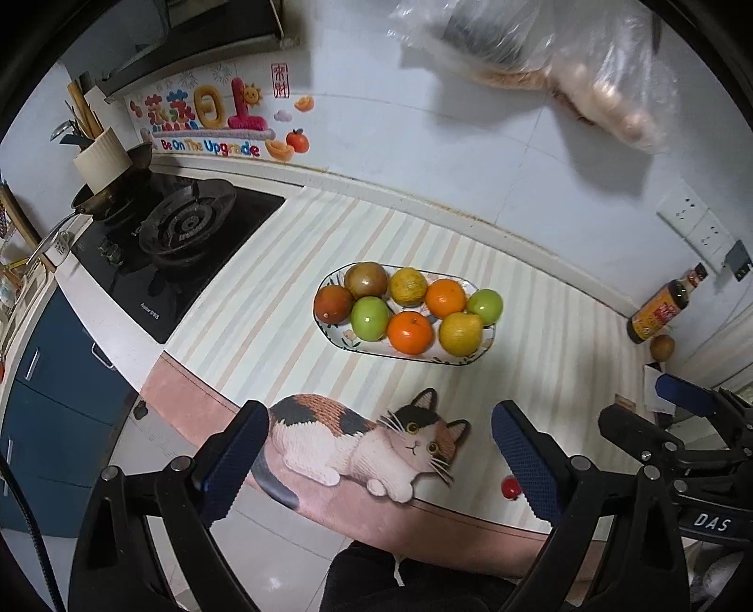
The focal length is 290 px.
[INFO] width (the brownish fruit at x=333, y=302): 5.2 centimetres
